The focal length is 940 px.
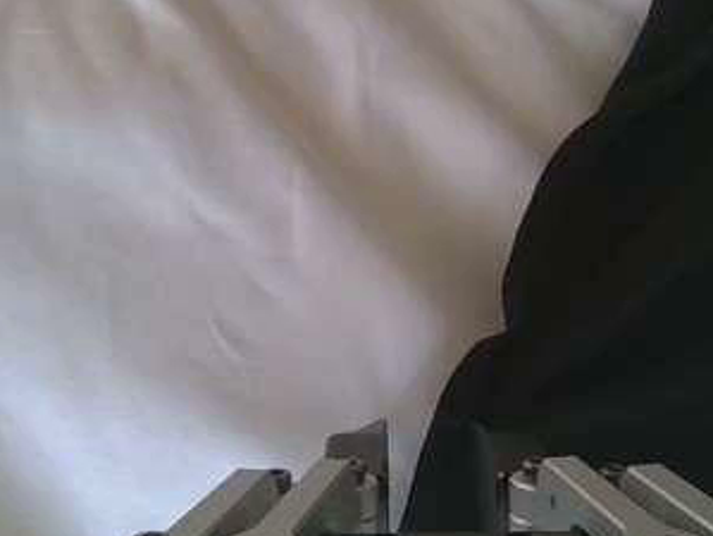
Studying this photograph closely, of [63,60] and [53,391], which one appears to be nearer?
[53,391]

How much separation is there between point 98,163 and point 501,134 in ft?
0.413

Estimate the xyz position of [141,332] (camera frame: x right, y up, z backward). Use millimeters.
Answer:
(-52, -16, -232)

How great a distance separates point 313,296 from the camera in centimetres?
24.6

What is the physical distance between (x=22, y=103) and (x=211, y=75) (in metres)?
0.056

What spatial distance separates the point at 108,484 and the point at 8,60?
139 mm

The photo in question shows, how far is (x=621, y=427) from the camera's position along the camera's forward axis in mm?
246

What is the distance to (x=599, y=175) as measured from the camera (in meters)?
0.303

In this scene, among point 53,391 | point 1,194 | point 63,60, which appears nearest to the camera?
point 53,391

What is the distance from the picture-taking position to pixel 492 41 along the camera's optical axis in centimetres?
33.9

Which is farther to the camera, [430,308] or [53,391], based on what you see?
[430,308]

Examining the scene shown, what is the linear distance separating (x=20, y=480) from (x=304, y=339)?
73 mm

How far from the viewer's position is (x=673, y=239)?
286 mm

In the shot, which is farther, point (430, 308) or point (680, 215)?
point (680, 215)

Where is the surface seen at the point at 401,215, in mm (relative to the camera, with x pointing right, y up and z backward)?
(13, 15, -271)

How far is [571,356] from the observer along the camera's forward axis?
0.251 metres

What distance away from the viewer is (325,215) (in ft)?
0.863

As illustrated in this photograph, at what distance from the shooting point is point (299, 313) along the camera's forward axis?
24.2 cm

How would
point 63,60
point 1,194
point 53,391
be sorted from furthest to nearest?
point 63,60 → point 1,194 → point 53,391

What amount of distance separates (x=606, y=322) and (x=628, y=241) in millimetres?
39

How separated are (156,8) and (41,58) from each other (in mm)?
44

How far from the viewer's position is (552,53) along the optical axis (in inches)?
13.49

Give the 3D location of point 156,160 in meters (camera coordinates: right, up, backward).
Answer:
(-0.056, 0.030, -0.263)
